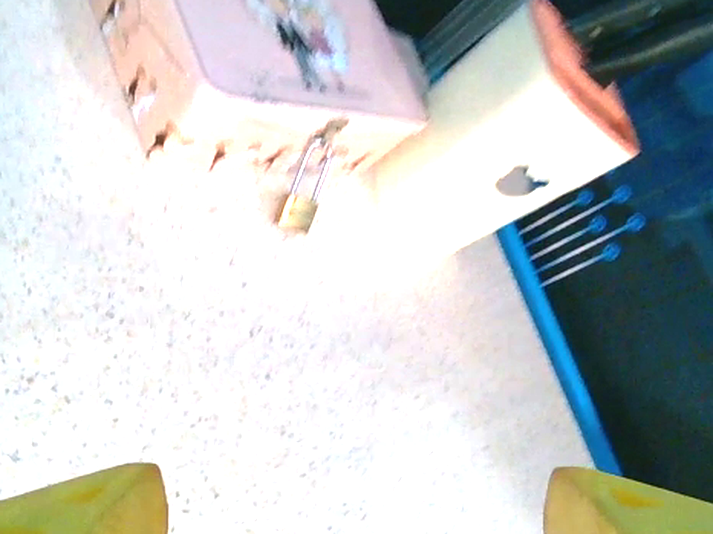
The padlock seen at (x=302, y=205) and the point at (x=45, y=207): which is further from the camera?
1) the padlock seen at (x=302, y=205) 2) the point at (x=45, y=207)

1) the padlock seen at (x=302, y=205)

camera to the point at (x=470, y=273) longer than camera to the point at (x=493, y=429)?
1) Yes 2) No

1) Yes

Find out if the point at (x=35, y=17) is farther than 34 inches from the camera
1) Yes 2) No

2) No

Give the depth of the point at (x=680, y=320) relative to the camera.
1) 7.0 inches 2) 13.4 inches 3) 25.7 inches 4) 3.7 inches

3) 25.7 inches

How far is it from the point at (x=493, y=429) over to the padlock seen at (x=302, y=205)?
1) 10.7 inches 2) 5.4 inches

1) 10.7 inches

